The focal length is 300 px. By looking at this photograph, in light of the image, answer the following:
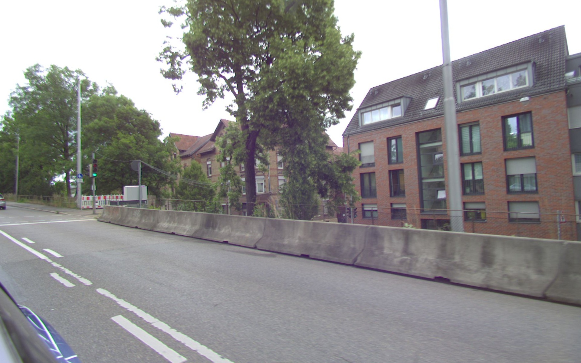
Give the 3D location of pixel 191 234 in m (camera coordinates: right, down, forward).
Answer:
(-3.21, 1.79, 10.28)

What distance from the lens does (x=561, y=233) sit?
58.5 ft

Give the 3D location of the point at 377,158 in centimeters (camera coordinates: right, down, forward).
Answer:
(804, -186, 2657)

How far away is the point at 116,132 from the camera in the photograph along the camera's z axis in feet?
91.5

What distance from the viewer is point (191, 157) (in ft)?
166

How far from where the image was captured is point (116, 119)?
91.4 feet

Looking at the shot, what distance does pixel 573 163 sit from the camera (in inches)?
689

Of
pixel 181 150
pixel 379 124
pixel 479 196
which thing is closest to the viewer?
pixel 479 196

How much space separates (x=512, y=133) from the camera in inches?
779

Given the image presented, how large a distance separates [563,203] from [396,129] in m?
11.7

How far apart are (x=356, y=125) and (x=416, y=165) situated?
24.8 feet

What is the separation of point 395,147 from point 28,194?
157 feet

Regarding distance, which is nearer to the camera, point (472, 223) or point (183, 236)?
point (183, 236)

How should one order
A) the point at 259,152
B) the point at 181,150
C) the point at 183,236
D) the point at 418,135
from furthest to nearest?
the point at 181,150
the point at 418,135
the point at 259,152
the point at 183,236

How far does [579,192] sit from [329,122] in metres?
15.5

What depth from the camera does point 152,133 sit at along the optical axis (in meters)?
29.8

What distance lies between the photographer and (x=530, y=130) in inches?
754

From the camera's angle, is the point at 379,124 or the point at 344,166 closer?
the point at 344,166

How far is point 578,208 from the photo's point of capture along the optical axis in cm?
1732

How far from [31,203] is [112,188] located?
81.2 feet

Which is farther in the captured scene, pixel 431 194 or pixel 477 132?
pixel 431 194

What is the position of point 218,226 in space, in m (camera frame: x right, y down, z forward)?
(-2.13, 1.41, 9.47)

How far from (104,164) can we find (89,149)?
729cm
